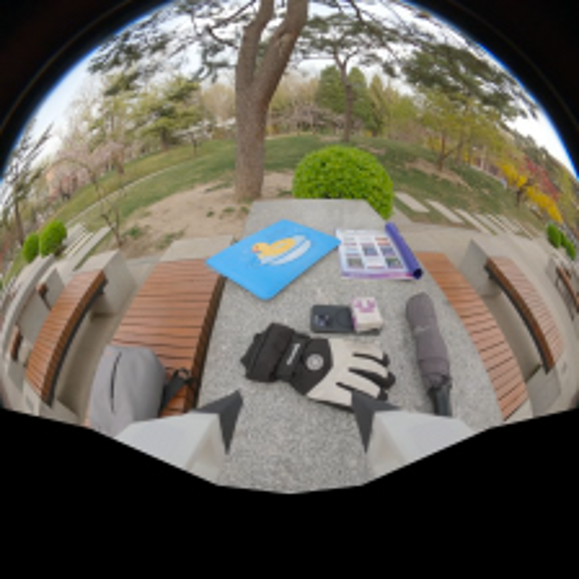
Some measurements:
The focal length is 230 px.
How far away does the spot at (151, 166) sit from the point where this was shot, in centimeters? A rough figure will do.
403
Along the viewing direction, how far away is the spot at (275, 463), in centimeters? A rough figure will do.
25
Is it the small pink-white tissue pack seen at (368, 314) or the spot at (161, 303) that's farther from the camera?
spot at (161, 303)
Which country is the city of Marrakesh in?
Marrakesh is in Morocco.
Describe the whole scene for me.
A stone table with wooden-slatted benches stands in a park with grass, trees and a round green bush. Several personal items are spread on the table, including a blue item with a yellow duck picture, a printed booklet, a phone, gloves and a folded umbrella. A grey bag sits on the bench to the left.
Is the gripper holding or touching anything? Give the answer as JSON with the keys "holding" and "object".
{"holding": false, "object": null}
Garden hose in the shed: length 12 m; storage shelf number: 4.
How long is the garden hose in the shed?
12 m
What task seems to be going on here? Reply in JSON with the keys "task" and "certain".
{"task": "possibly picking up or sorting items on an outdoor table", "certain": false}
